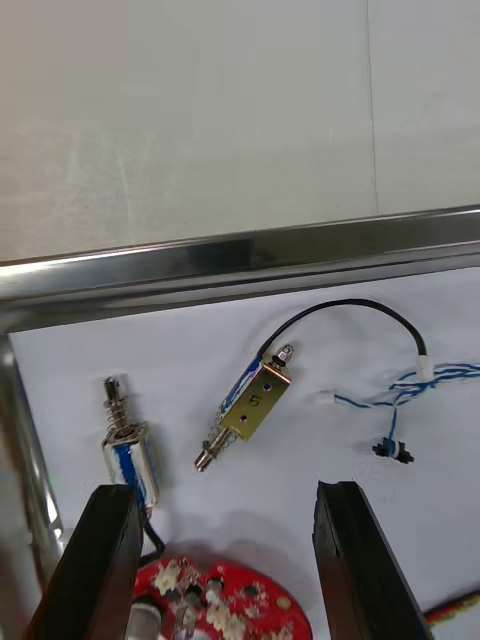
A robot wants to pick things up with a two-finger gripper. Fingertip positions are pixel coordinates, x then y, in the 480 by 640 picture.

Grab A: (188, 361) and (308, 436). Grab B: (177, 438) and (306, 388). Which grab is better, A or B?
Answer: A

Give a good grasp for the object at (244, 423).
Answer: [[211, 373], [288, 423]]

